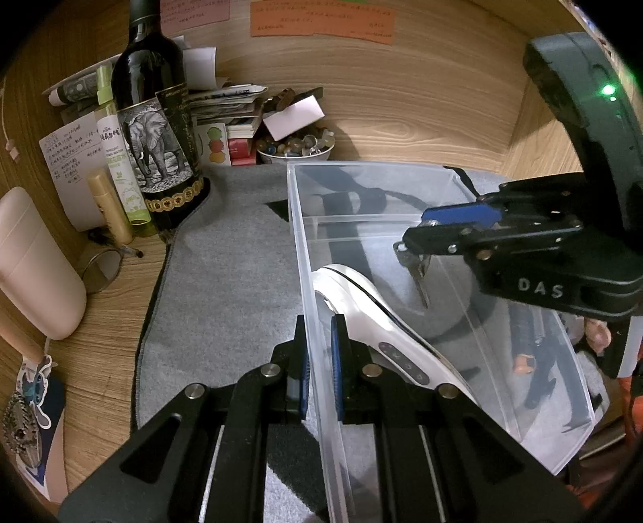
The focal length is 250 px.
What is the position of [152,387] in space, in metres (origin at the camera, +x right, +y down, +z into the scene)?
(-0.123, 0.092, 0.131)

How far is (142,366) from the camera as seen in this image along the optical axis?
0.139 m

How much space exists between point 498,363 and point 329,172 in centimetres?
21.8

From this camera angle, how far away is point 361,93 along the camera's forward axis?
0.319 metres

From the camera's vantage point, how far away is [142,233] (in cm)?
24.4

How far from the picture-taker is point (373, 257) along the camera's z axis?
22.8 centimetres

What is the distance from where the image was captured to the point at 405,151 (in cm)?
40.3

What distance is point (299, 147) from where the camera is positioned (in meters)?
0.286

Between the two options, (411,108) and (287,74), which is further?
(411,108)

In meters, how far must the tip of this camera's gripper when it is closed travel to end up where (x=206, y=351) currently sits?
0.093

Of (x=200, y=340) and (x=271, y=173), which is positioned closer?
(x=200, y=340)

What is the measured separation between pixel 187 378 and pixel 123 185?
0.214 m

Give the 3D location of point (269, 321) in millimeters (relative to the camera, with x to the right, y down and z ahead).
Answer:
(-39, 46, 179)

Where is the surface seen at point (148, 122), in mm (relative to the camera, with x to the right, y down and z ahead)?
(-139, -111, 138)

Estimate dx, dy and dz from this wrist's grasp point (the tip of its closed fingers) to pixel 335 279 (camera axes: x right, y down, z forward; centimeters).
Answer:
(0.9, -2.3, 2.5)

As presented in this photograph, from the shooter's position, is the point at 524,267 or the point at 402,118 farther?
the point at 402,118

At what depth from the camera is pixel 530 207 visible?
115 mm

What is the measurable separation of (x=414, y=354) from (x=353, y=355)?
0.064m

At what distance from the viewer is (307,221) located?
229 millimetres

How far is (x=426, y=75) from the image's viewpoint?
0.294m

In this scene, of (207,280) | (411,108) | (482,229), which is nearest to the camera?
(482,229)

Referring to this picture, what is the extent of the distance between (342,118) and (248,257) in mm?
277

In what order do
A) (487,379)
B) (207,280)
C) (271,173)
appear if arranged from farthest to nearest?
(271,173) > (207,280) > (487,379)

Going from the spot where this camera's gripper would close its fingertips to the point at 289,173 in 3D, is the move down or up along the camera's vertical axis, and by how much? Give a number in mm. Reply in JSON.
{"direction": "up", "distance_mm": 101}

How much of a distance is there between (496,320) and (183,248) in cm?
30.4

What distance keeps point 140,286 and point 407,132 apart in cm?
45.4

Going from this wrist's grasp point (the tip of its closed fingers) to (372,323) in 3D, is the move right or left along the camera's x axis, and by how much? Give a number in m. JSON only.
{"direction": "right", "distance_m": 0.031}
